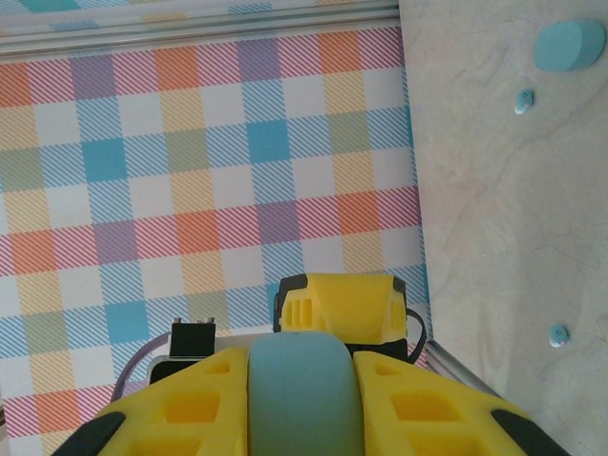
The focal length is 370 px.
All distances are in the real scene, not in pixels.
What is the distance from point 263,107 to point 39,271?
0.599 m

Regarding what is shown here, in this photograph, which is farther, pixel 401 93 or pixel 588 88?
pixel 401 93

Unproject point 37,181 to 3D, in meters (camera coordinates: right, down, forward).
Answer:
(-0.560, -0.101, 0.790)

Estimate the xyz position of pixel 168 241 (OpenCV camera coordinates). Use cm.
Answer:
(-28.2, 2.7, 80.3)

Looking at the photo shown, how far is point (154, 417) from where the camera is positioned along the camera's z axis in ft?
0.213

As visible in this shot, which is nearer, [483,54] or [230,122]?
[483,54]

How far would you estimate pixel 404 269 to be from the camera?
82.5cm

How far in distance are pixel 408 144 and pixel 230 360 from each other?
0.806 m

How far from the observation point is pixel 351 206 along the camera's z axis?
32.10 inches

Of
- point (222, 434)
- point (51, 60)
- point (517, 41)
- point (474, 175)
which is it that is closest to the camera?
point (222, 434)

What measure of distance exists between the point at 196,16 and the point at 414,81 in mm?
463

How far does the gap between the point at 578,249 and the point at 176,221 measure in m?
0.696

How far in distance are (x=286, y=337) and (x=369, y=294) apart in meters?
0.053

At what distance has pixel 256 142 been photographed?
0.803 metres

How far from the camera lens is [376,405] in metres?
0.066

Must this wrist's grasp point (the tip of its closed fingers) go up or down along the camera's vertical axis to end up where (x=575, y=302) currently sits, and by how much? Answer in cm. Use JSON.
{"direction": "down", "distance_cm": 3.9}

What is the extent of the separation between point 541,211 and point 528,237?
0.041m

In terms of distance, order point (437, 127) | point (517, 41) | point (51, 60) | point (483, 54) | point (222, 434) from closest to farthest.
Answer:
point (222, 434) → point (517, 41) → point (483, 54) → point (437, 127) → point (51, 60)

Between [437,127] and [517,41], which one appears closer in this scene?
[517,41]

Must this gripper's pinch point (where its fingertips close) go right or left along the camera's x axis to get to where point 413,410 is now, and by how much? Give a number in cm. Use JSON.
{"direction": "right", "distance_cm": 2.0}

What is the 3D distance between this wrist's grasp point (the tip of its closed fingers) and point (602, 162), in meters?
0.364

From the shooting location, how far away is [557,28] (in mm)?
326

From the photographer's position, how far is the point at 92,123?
31.03 inches

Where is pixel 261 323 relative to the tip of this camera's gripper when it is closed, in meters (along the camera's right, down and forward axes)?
(-0.084, 0.171, 0.723)

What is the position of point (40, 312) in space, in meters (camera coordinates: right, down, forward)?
(-0.563, 0.180, 0.803)

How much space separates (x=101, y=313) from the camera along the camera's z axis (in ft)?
2.641

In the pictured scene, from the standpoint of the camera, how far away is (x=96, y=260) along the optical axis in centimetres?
80.0
